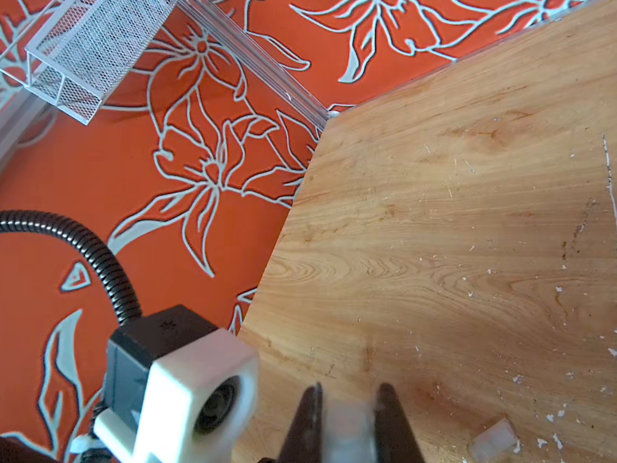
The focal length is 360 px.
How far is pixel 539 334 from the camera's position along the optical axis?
0.28m

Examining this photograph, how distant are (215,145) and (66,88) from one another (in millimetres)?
249

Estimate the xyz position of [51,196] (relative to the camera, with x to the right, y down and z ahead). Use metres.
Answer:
(-0.371, -0.052, 0.573)

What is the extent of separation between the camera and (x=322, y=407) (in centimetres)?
8.8

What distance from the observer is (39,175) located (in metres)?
0.57

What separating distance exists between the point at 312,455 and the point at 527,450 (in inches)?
10.42

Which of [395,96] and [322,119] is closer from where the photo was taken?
[395,96]

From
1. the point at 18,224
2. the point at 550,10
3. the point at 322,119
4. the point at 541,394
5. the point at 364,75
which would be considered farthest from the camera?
the point at 322,119

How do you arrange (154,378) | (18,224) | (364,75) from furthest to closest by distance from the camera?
(364,75)
(18,224)
(154,378)

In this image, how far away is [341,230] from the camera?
564mm

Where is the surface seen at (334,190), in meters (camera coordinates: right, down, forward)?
(0.049, -0.071, 0.636)

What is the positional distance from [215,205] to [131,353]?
59.1 cm

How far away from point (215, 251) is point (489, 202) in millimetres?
501

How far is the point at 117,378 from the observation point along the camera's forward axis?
139 mm

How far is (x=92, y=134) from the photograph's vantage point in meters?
0.60

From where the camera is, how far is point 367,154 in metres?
0.61

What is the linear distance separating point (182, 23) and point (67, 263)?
43.6 centimetres

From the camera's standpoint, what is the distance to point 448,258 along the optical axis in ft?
1.25

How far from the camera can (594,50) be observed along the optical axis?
33.9 cm

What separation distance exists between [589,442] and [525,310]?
0.09 meters

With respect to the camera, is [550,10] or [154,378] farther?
[550,10]

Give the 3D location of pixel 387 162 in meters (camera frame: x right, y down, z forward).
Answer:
(0.126, -0.102, 0.547)

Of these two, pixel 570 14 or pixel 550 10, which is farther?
pixel 550 10
